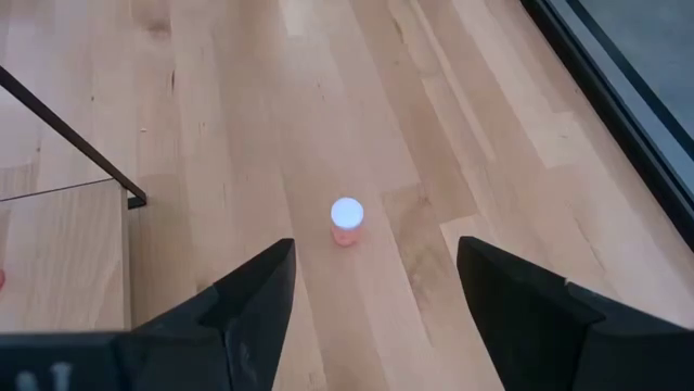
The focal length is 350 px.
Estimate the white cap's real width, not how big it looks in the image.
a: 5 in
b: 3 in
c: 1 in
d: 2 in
c: 1 in
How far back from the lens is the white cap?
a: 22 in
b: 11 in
b: 11 in
